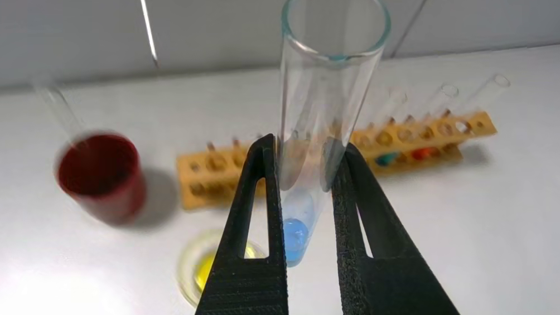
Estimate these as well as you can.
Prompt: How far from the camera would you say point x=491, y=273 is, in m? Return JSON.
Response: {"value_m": 0.47}

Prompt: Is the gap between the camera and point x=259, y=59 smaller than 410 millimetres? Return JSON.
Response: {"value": false}

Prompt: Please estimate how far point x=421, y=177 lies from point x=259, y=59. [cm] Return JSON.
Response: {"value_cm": 31}

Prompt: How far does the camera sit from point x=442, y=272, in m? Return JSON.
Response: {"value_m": 0.47}

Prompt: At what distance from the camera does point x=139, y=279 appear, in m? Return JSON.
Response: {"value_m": 0.41}

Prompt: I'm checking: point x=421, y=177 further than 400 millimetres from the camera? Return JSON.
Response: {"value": true}

